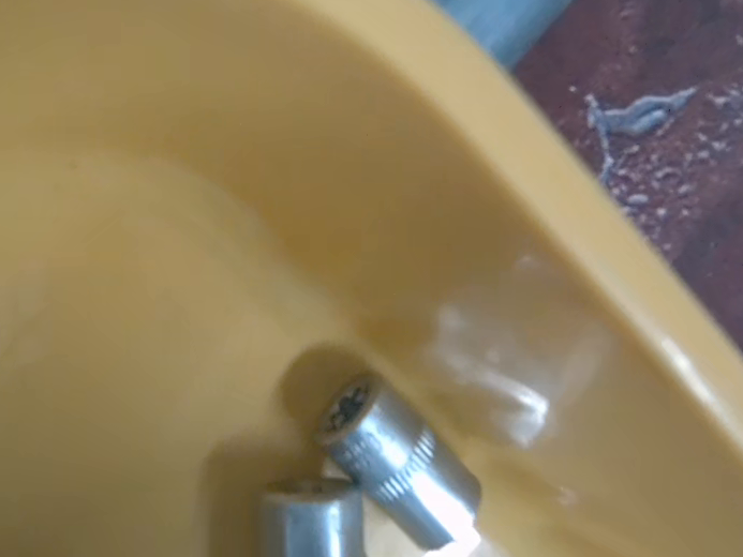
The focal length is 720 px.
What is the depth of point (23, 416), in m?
0.106
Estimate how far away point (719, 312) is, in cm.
13.8
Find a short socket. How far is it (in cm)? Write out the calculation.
Pixel: (374, 435)
Edges: (371, 496), (435, 432)
Apparent span = sqrt((435 - 371)**2 + (496 - 432)**2) = 91 px
Real span ~ 1.3 cm
Distance = focal length * real span / apparent span = 720 * 1.3 / 91 = 10.3 cm
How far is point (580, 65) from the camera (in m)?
0.130
